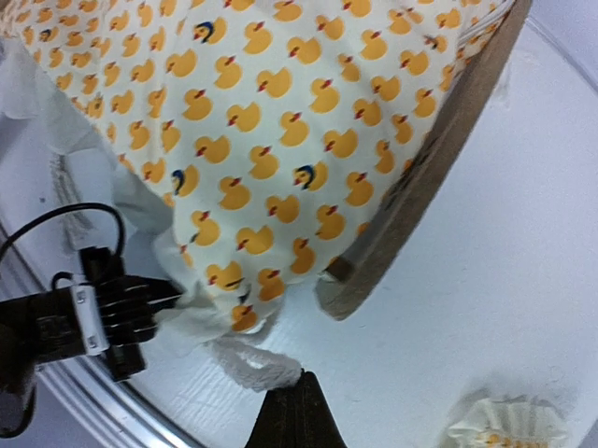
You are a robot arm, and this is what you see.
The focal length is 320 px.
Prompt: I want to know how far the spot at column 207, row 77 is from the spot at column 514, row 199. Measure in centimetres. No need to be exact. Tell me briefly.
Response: Estimated: 33 centimetres.

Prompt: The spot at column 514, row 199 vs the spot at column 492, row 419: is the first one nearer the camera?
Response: No.

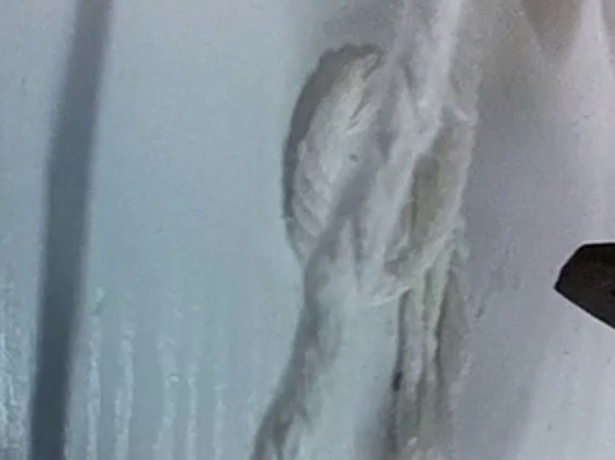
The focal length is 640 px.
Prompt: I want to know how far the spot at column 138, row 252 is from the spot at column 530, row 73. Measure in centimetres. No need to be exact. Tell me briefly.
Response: Estimated: 14 centimetres.

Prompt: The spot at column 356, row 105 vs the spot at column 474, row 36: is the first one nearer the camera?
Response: Yes.

